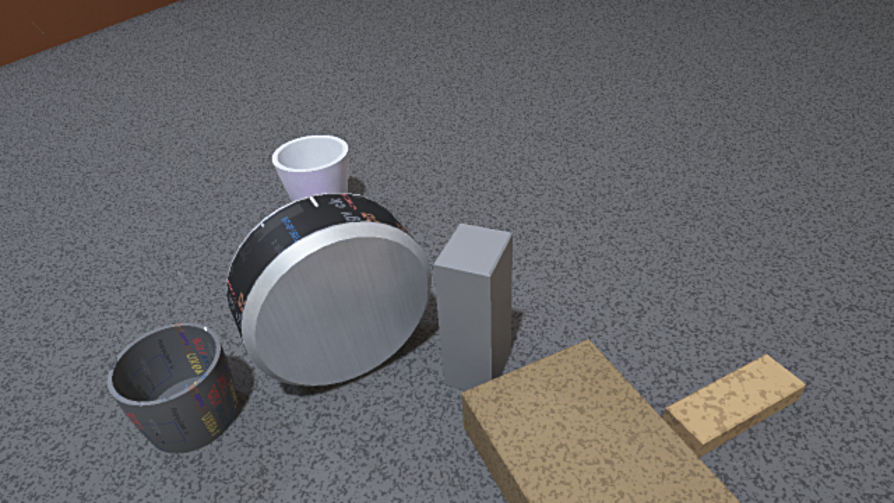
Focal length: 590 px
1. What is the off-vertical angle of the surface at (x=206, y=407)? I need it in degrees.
about 3 degrees
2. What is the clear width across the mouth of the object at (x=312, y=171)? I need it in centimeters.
about 4.1cm
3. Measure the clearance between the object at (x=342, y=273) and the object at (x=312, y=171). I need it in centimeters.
about 9.0cm
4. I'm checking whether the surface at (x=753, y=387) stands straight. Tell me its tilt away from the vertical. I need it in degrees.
about 90 degrees
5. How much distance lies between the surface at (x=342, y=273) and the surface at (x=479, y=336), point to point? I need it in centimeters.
about 6.1cm
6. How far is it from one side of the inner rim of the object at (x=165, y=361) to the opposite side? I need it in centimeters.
about 4.1cm
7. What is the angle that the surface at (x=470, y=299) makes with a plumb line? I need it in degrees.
about 0 degrees
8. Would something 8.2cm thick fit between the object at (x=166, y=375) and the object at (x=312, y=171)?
yes
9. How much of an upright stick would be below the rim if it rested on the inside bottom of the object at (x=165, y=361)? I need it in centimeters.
about 3.2cm
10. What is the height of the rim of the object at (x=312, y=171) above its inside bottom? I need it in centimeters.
about 3.5cm
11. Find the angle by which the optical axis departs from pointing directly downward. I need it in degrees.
about 52 degrees
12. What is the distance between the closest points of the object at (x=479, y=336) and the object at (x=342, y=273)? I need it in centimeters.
about 1.4cm
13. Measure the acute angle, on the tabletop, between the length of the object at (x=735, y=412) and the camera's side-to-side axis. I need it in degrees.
about 27 degrees
